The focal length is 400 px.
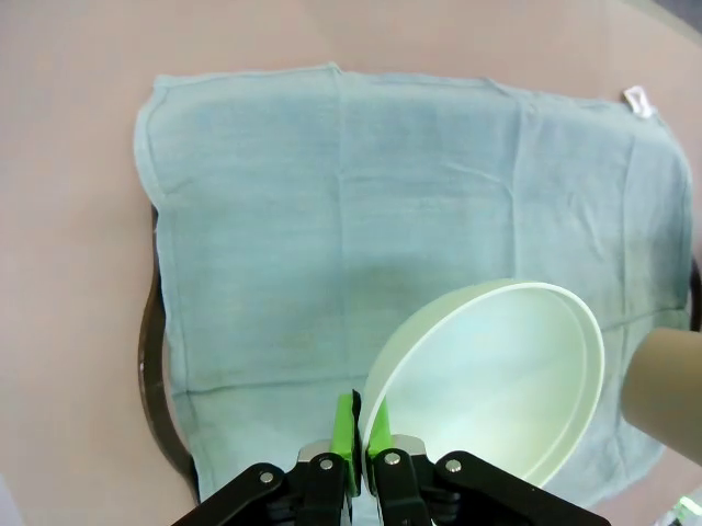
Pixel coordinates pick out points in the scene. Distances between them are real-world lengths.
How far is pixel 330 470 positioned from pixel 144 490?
16.8 cm

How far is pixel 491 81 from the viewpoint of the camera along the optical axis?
24.3cm

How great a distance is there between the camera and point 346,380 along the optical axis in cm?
22.0

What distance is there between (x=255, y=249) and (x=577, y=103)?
0.278 metres

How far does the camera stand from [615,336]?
28.3 cm

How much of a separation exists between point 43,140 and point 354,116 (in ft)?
0.591

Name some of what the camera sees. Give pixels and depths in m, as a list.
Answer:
- mat [373,197]: 0.215 m

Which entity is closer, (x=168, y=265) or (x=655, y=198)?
(x=168, y=265)

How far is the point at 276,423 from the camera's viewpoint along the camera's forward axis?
8.38 inches

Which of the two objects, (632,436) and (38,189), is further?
(632,436)

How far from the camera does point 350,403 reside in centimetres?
14.8

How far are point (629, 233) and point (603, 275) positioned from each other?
1.86 inches

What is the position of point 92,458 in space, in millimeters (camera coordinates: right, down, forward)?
(-153, 114, 188)

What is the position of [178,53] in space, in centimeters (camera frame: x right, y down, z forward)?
(-9.5, -12.4, 18.9)

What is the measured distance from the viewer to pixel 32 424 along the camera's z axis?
0.578ft

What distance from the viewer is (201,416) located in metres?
0.203

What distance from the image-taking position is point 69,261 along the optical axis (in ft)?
0.592
